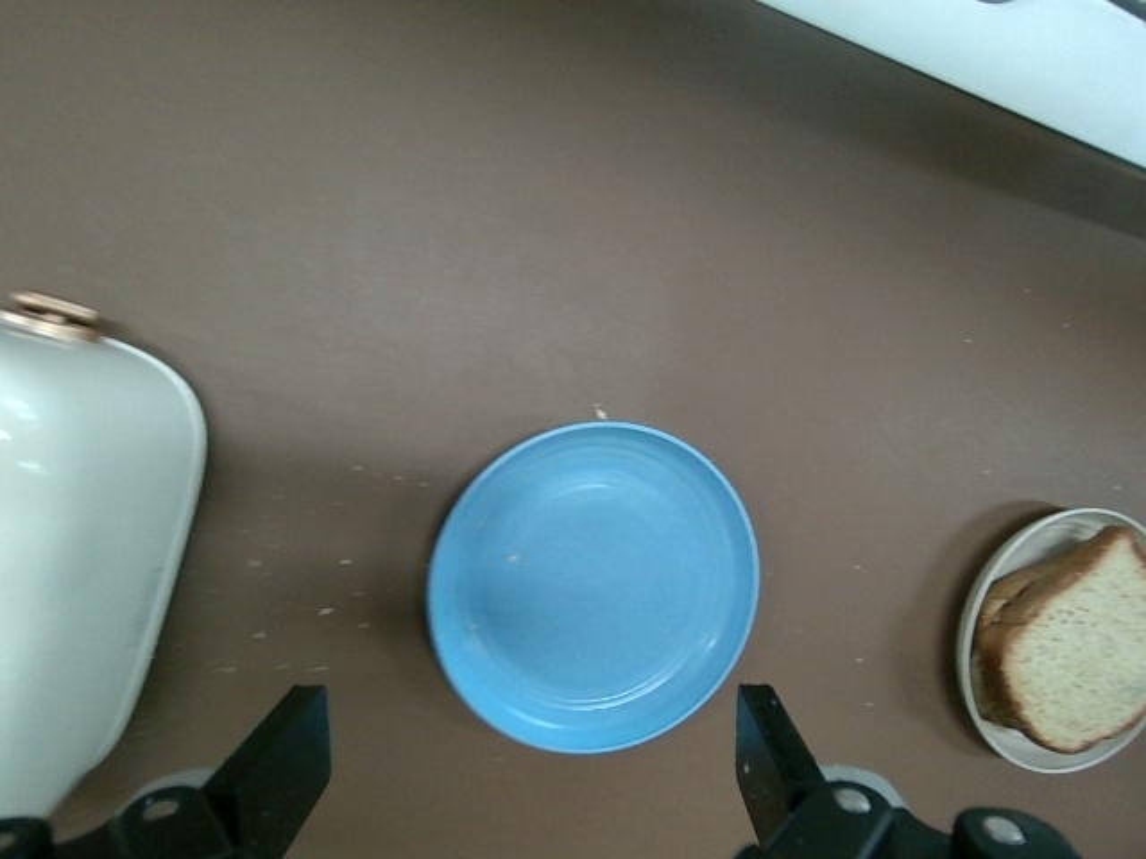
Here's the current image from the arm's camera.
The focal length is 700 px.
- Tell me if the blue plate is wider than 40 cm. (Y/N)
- N
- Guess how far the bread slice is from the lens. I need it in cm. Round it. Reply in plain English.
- In camera coordinates, the bread slice has a depth of 47 cm.
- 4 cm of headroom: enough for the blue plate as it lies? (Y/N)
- Y
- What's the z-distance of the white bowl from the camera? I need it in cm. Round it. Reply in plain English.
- In camera coordinates, the white bowl has a depth of 51 cm.
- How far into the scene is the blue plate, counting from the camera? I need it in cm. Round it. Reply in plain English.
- Relative to the camera, the blue plate sits at a depth of 42 cm.
